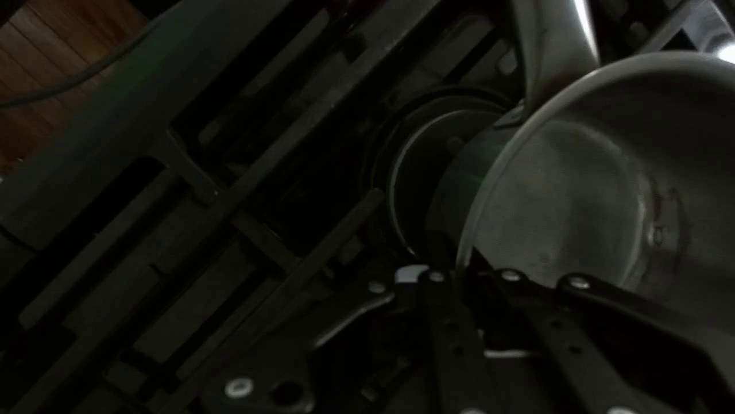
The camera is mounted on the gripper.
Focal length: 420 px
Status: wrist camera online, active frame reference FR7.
**Question:** The silver pot @ (563, 189) or the spot at (545, 91): which one is farther away from the camera?
**Answer:** The silver pot @ (563, 189).

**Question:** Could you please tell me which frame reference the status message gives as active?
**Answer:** The active frame reference is FR7.

**Question:** In the actual world, the spot at (708, 208) is how far from the silver pot @ (563, 189)? (in inches)
**Answer:** 2.4in.

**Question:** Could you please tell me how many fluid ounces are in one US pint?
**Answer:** There are 16 US fluid ounces in one US pint.

**Question:** What depth does the camera see the spot at (150, 235) at? (in inches)
**Answer:** 9.2in.

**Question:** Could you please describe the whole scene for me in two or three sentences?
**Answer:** A shiny metal pot is at the right, above what looks like a dark gas stovetop with grates and a round burner. Black gripper fingers with visible screws reach in from the bottom edge, close to the pot's rim. A bit of brown wooden floor shows in the top left corner.

**Question:** Checking: how far is the spot at (537, 153) from my camera right now? (in inches)
**Answer:** 8.0in.

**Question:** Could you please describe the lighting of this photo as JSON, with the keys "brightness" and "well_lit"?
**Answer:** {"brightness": "dark", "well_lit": false}

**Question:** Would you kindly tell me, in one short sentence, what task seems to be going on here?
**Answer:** The gripper seems to be grasping or moving a metal pot on a stove.

